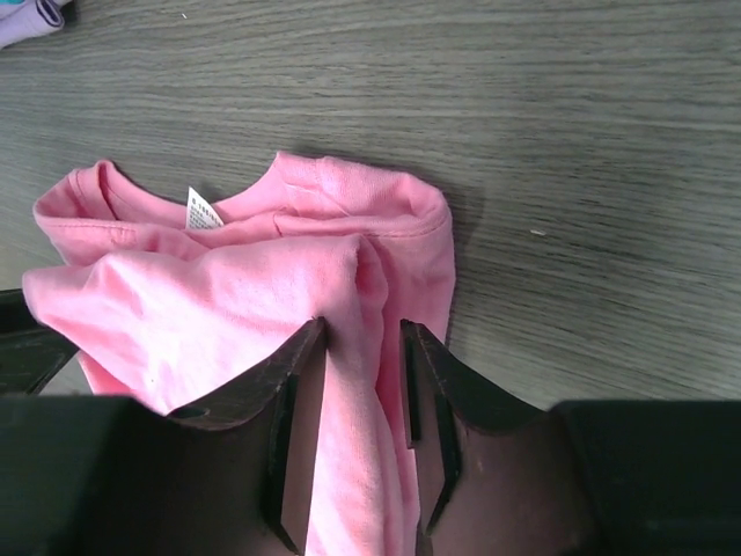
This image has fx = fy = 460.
How far is it, along the gripper's heading, from the fingertips to the white label @ (202, 214)? (in cm) Just the number.
7.6
tcp to the pink cloth @ (170, 307) along the approach axis, how far
(in cm) Just the number.
3.1
Operator check: the white label @ (202, 214) left or right of TCP?
left
Is the pink cloth @ (170, 307) on the left or right of the gripper as seen in the photo?
left
